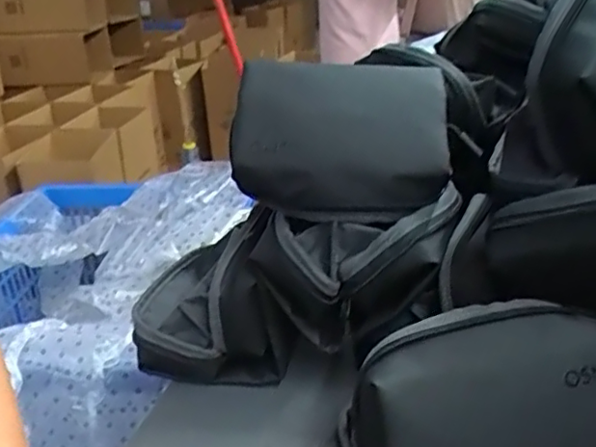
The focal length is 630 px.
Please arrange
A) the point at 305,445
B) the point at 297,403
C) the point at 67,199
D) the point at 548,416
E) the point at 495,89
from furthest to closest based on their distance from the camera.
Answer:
the point at 67,199
the point at 495,89
the point at 297,403
the point at 305,445
the point at 548,416

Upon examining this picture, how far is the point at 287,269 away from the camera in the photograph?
465 mm

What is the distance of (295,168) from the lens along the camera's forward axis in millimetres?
463

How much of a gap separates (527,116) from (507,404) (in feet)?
0.584

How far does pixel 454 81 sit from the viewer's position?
60.6cm

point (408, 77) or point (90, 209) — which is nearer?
point (408, 77)

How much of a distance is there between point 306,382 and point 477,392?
0.654ft

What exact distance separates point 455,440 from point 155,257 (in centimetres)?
127.8

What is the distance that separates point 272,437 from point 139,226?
1.405 metres

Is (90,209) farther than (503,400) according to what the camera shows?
Yes

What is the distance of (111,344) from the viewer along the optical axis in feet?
3.543

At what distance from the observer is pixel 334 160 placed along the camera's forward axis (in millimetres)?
463

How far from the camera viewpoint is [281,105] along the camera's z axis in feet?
1.634

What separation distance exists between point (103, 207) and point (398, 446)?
1.856 m

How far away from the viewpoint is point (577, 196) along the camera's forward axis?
0.373m

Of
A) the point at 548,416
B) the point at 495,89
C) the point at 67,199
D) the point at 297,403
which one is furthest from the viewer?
the point at 67,199

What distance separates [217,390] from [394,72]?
298 millimetres

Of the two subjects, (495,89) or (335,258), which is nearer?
(335,258)

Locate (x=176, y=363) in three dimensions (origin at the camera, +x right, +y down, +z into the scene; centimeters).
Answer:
(-10.1, 11.6, 52.1)

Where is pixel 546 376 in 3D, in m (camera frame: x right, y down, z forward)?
(0.133, 0.082, 0.337)

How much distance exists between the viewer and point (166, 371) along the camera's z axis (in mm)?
533

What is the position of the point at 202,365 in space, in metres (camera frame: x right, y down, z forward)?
(-0.078, 0.116, 0.516)

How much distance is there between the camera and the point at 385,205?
1.477 ft
